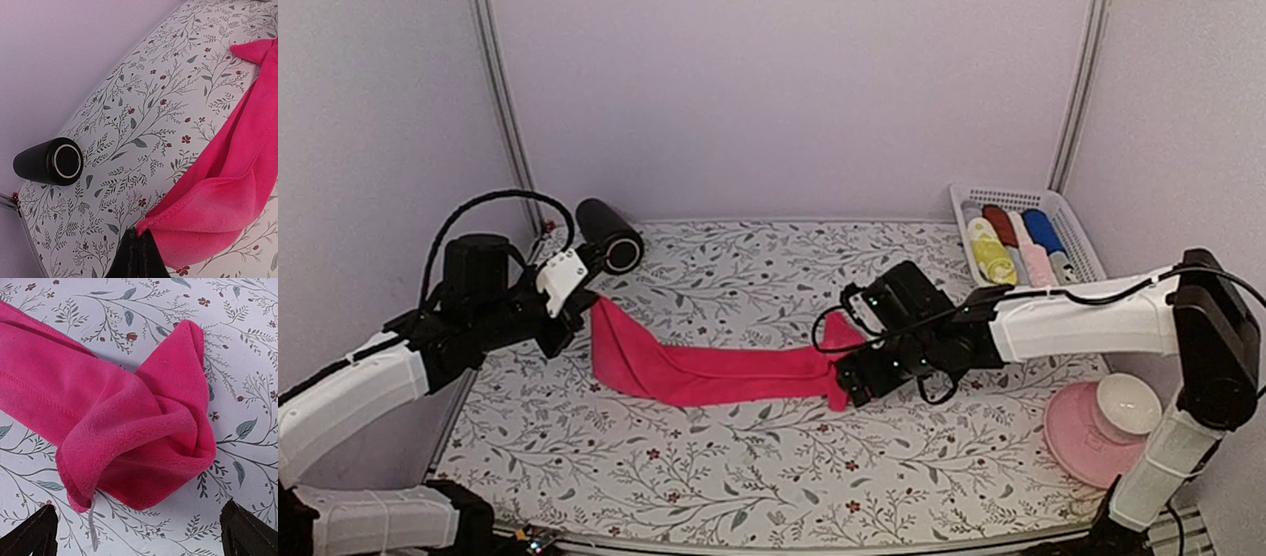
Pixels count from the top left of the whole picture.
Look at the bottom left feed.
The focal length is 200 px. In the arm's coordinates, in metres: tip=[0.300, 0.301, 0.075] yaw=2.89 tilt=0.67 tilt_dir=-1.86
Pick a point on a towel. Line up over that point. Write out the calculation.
Towel: at (124, 422)
Spot straight below the gripper: (137, 497)
Gap right in the image ~ -0.007 m
Gap up in the image ~ 0.050 m
Image right, in the arm's axes = (cos(yaw), sin(yaw)) = (cos(2.89), sin(2.89)) = (-0.969, 0.249)
Image up, in the arm's axes = (-sin(yaw), cos(yaw)) = (-0.249, -0.969)
Move = gap right * image right + gap up * image up = -0.007 * (-0.969, 0.249) + 0.050 * (-0.249, -0.969) = (-0.006, -0.050) m
New position = tip + move = (0.300, 0.301) + (-0.006, -0.050) = (0.294, 0.251) m
Length of the move = sqrt((-0.006)**2 + (-0.050)**2) = 0.050 m
Already lined up (within 0.02 m)? 0.050 >= 0.02, so no
